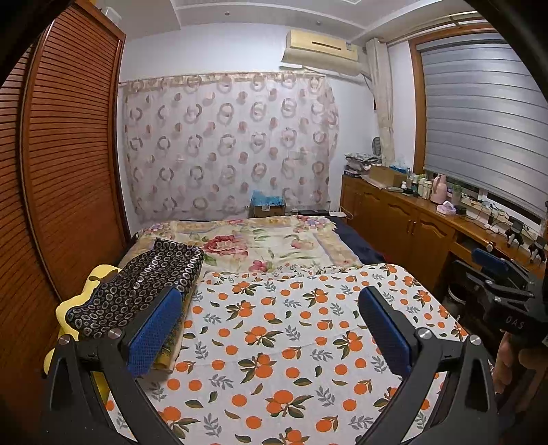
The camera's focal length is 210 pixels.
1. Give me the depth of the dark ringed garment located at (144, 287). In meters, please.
0.320m
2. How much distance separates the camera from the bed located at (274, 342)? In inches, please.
12.5in
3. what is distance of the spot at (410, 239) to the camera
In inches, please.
51.1in
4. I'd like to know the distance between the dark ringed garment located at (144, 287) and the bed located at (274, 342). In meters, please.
0.244m
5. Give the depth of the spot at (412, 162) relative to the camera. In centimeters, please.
158.3cm
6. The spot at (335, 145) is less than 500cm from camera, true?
yes
